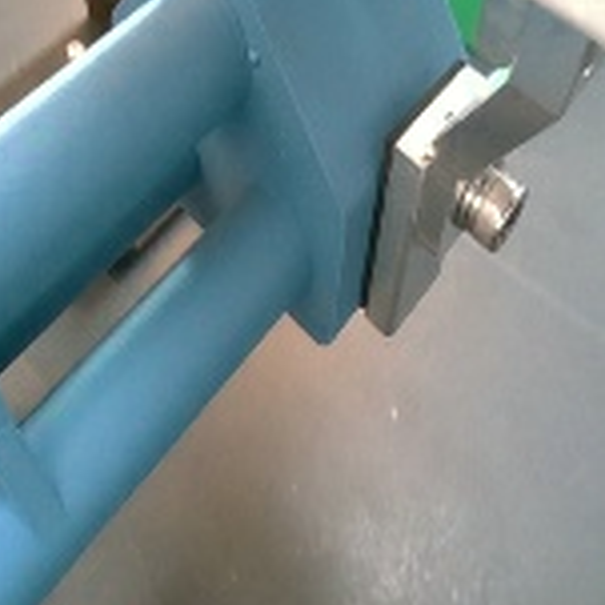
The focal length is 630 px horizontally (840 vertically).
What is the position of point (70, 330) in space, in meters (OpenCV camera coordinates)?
(-0.097, 0.009, 0.253)

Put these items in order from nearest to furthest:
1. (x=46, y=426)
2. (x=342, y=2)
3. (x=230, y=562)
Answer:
(x=46, y=426)
(x=342, y=2)
(x=230, y=562)

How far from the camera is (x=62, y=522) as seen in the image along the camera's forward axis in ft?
0.30

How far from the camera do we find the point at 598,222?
0.29 meters

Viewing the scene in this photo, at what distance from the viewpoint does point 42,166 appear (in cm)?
9.1

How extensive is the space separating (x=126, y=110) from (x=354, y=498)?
154 millimetres

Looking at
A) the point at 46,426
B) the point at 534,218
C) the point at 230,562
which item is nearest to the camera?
the point at 46,426

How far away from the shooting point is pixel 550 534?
0.724 ft

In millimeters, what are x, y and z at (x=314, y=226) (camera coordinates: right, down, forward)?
(2, -11, 120)

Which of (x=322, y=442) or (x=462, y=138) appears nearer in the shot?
(x=462, y=138)

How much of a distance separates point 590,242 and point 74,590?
9.27 inches

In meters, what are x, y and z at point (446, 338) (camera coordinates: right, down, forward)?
(0.057, 0.011, 0.256)

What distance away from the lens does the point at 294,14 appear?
4.30 inches

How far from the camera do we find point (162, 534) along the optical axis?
0.22m

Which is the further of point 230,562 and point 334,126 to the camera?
point 230,562

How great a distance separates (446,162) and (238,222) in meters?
0.04

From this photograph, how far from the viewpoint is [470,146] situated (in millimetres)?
105

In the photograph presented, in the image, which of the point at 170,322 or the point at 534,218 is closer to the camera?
the point at 170,322

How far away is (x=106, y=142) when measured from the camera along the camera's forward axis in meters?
0.10

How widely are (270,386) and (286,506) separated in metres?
0.04

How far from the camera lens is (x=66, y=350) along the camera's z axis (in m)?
0.25

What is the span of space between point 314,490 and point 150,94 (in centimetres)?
14.8
